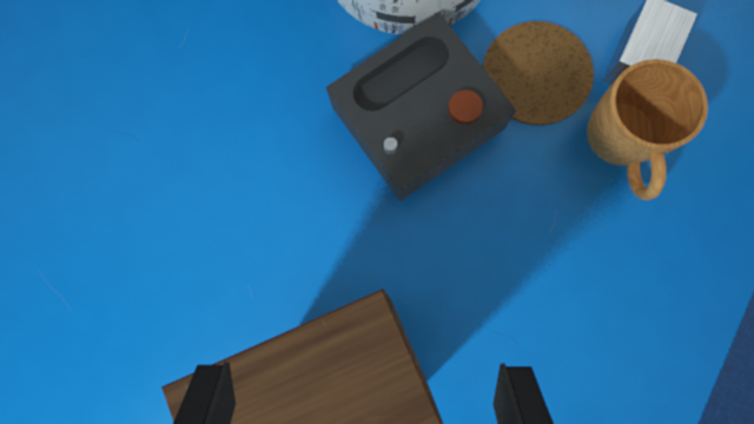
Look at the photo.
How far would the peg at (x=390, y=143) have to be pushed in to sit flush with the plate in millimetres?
About 11 mm.
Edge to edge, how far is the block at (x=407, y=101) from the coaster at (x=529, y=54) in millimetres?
About 6 mm.
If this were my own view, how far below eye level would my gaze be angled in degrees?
About 80°.
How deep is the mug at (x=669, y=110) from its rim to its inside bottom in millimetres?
About 66 mm.
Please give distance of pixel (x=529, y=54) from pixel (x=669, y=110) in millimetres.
About 125 mm.
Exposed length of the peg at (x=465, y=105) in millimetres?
About 6 mm.
